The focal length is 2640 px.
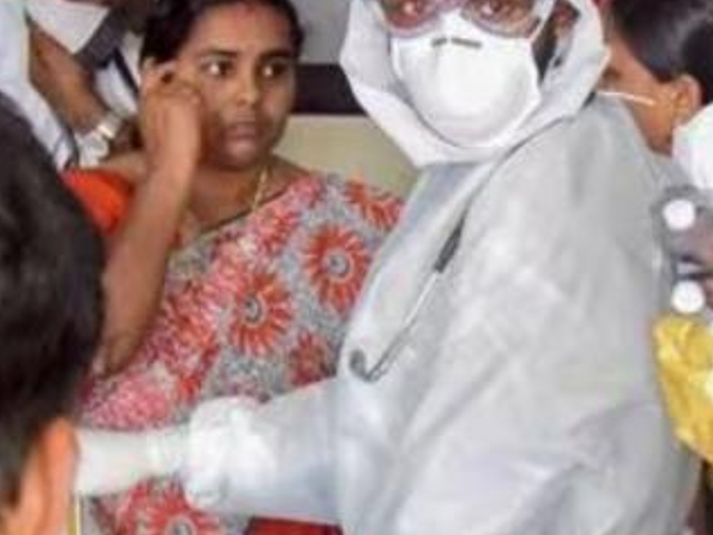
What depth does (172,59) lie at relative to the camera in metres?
3.37

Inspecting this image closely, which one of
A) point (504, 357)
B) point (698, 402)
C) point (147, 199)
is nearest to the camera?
point (698, 402)

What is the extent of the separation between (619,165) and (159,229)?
0.65 metres

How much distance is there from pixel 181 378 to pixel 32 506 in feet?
6.69

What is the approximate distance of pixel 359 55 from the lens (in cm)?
287

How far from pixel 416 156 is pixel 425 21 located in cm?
14

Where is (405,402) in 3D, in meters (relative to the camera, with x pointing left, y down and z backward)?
(-0.05, 0.13, -2.63)

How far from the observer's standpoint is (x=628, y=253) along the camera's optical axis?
2.61m

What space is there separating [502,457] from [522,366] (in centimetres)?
9

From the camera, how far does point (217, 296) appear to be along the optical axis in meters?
3.18

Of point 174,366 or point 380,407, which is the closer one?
point 380,407

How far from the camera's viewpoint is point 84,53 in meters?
4.01

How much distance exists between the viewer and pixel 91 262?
1127mm

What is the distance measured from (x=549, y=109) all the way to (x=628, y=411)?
1.12ft

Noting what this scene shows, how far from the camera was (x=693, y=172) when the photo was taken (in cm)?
204

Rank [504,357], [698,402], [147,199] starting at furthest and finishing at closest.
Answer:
[147,199]
[504,357]
[698,402]

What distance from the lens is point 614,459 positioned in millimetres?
2560

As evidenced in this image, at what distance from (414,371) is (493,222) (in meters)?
0.17

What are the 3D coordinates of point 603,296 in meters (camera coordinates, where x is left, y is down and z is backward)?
(-0.24, 0.03, -2.58)

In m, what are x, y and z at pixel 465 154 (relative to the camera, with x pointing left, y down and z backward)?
(-0.11, -0.12, -2.74)

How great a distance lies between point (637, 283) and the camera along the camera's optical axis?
2611mm

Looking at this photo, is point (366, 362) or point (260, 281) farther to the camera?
point (260, 281)

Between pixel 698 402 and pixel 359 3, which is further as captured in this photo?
pixel 359 3
